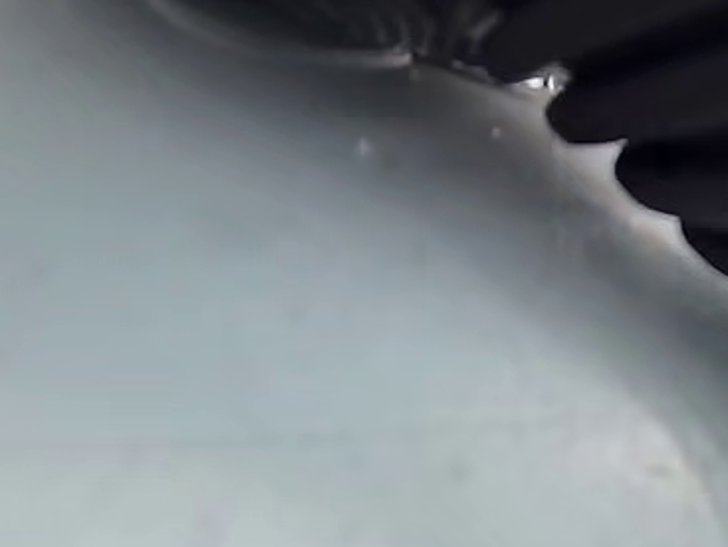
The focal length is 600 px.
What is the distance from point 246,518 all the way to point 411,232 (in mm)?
37

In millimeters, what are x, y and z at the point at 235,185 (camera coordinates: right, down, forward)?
(-13, -10, 66)

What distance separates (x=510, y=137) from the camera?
71 millimetres

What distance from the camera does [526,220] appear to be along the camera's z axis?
69 millimetres

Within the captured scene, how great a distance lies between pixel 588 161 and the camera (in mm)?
73

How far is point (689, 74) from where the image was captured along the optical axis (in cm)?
4.8

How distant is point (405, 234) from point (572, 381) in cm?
2.6

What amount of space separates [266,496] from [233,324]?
0.020m

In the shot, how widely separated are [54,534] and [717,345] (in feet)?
0.253

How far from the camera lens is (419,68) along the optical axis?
0.231 feet

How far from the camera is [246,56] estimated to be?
0.068 metres

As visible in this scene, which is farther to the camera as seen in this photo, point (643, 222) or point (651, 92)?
point (643, 222)

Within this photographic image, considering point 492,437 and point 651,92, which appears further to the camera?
point 492,437

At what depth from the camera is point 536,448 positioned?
0.070 metres

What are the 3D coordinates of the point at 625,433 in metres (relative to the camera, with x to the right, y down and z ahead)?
(0.030, 0.018, 0.068)

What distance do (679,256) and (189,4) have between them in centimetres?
6.6

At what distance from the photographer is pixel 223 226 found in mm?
66

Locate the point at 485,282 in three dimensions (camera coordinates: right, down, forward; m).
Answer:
(0.014, 0.001, 0.068)

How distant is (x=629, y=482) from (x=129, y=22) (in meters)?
0.076

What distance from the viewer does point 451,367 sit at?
7.1cm
